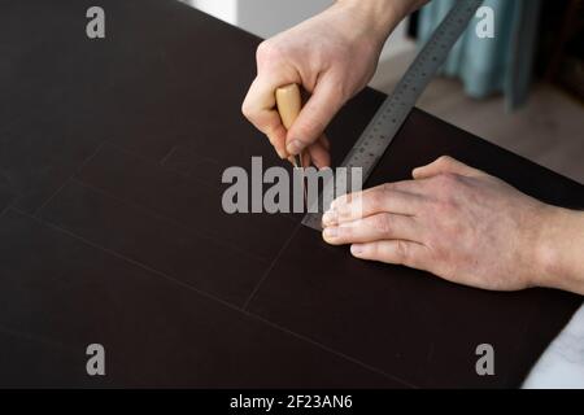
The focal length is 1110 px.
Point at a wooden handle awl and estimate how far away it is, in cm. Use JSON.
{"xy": [290, 110], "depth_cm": 84.6}
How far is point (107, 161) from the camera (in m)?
0.848
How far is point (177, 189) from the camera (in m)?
0.832
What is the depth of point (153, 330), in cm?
74.8
